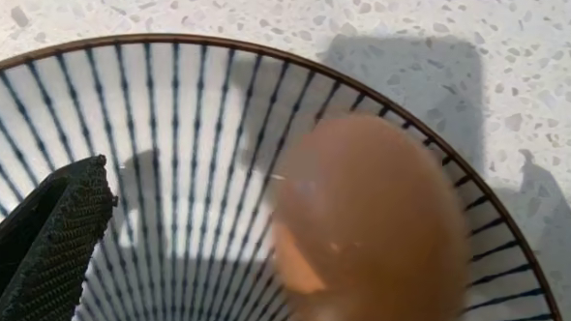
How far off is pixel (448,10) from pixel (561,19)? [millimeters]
around 37 millimeters

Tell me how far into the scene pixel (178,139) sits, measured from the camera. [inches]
around 6.0 inches

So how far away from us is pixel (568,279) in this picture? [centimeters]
around 17.2 centimeters

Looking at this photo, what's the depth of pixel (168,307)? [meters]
around 0.149 meters

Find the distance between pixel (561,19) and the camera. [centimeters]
around 19.2 centimeters

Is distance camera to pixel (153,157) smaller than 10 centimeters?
no

